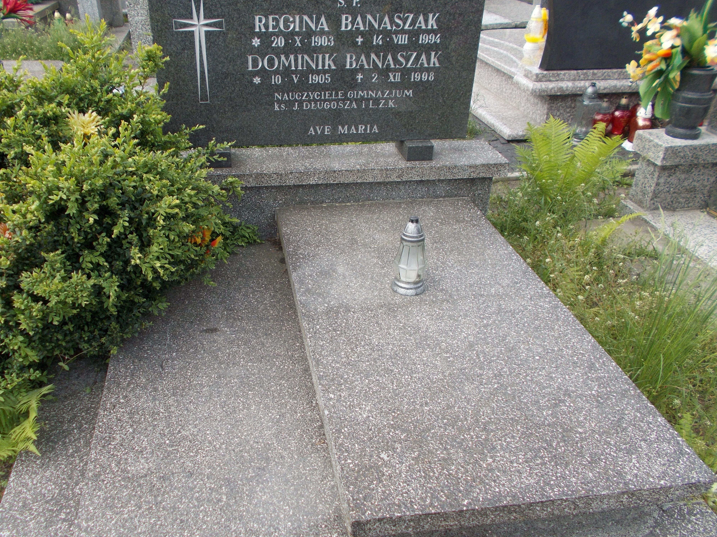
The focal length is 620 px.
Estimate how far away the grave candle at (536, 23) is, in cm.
516.3
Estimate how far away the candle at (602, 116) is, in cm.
449.1
